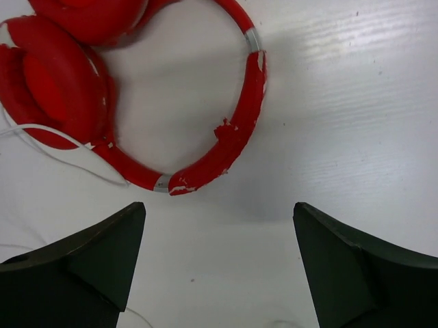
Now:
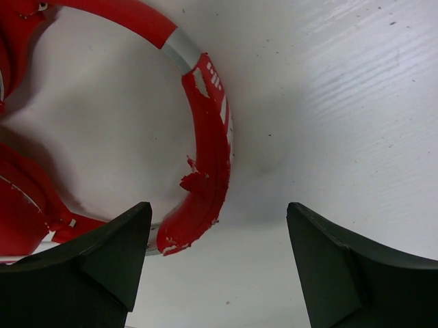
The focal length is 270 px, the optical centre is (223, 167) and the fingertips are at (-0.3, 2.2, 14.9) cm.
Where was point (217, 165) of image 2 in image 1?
[247, 121]
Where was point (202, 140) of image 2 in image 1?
[243, 101]
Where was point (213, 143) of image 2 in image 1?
[250, 105]
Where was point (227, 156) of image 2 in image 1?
[256, 117]
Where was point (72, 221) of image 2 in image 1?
[111, 144]
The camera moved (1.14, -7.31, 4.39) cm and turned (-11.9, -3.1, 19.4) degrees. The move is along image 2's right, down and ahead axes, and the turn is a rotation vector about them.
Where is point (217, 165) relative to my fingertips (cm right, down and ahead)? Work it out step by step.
Match in image 1: (247, 121)
Lens distortion: small
Corrected for the turn = (247, 121) rotated by (11.9, 3.1, -19.4) degrees = (236, 53)
Disparity in y = 53 - 165 = -112 px
Pixels from centre = 53 - 167 = -114 px
Depth = (focal length × move down - pixels from centre × move ahead) / disparity = (270 × (-7.31) - (-114) × 4.39) / (-112) = (-1973.7 - (-500.46)) / (-112) = -1473.24 / (-112) = 13.2 cm
Right of the camera = (x - centre x) × depth / focal length = (217 - 223) × 13.2 / 270 = -0.3 cm
Down from the camera = (y - centre y) × depth / focal length = (165 - 167) × 13.2 / 270 = -0.1 cm
From the fingertips = (right, down, depth) - fingertips = (-0.3, -0.1, 13.2) - (-0.3, 2.2, 14.9) = (0.0, -2.3, -1.7) cm
Between the fingers? no
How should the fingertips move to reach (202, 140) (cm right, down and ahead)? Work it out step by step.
Match in image 1: (243, 101)
Lens distortion: small
Corrected for the turn = (243, 101) rotated by (11.9, 3.1, -19.4) degrees = (225, 32)
Disparity in y = 32 - 140 = -108 px
Pixels from centre = 32 - 167 = -135 px
Depth = (focal length × move down - pixels from centre × move ahead) / disparity = (270 × (-7.31) - (-135) × 4.39) / (-108) = (-1973.7 - (-592.65)) / (-108) = -1381.05 / (-108) = 12.8 cm
Right of the camera = (x - centre x) × depth / focal length = (202 - 223) × 12.8 / 270 = -1.0 cm
Down from the camera = (y - centre y) × depth / focal length = (140 - 167) × 12.8 / 270 = -1.3 cm
From the fingertips = (right, down, depth) - fingertips = (-1.0, -1.3, 12.8) - (-0.3, 2.2, 14.9) = (-0.7, -3.5, -2.1) cm
Between the fingers? no
